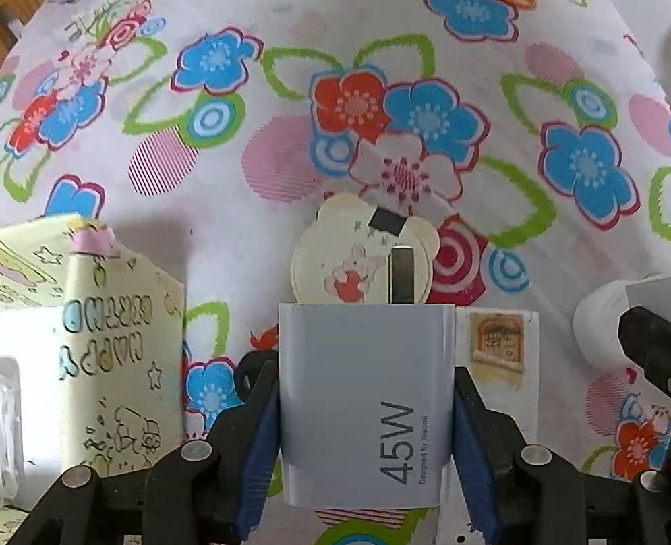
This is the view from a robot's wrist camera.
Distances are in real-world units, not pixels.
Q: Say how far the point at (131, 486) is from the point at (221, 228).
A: 18.0 centimeters
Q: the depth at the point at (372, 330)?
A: 10.1 centimeters
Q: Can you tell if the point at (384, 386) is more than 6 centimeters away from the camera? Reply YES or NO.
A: YES
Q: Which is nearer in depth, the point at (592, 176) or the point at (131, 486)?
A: the point at (131, 486)
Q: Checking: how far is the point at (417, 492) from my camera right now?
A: 9.6 centimeters
